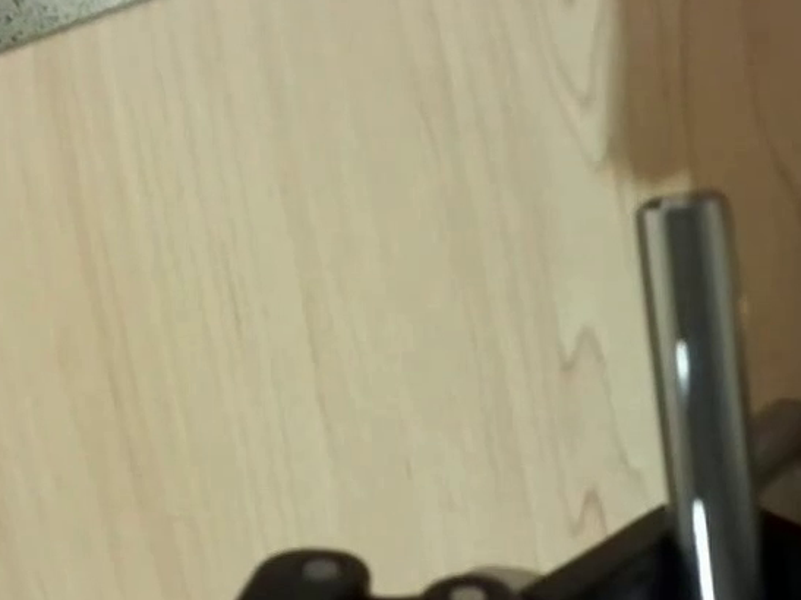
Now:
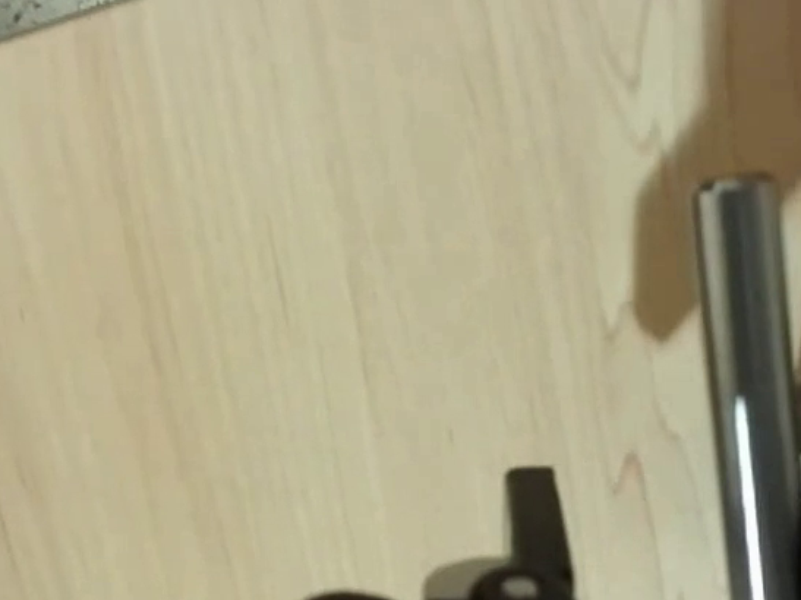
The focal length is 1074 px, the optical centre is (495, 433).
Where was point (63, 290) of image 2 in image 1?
[21, 323]
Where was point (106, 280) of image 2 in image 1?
[59, 314]
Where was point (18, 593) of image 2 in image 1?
out of view
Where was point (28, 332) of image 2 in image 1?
out of view
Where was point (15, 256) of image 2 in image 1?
out of view
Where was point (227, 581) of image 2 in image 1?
out of view
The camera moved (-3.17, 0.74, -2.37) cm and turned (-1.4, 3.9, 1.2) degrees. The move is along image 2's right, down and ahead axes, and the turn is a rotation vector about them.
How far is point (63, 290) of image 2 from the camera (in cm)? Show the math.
Same point in image 1: (21, 323)
Lens distortion: small
With the camera's turn undone = (21, 323) rotated by (1.4, -3.9, -1.2) degrees = (-73, 303)
Parallax in x = -73 − 63 = -136 px
Pixels from centre = -73 − 495 = -568 px
Depth = (focal length × move right − pixels from centre × move ahead) / parallax = (1074 × (-3.17) − (-568) × (-2.37)) / (-136) = (-3404.58 − 1346.16) / (-136) = -4750.74 / (-136) = 34.9 cm
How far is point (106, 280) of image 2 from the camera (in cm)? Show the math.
Same point in image 1: (59, 314)
Lens distortion: small
With the camera's turn undone = (59, 314) rotated by (1.4, -3.9, -1.2) degrees = (-33, 294)
Parallax in x = -33 − 106 = -139 px
Pixels from centre = -33 − 495 = -528 px
Depth = (focal length × move right − pixels from centre × move ahead) / parallax = (1074 × (-3.17) − (-528) × (-2.37)) / (-139) = (-3404.58 − 1251.36) / (-139) = -4655.94 / (-139) = 33.5 cm
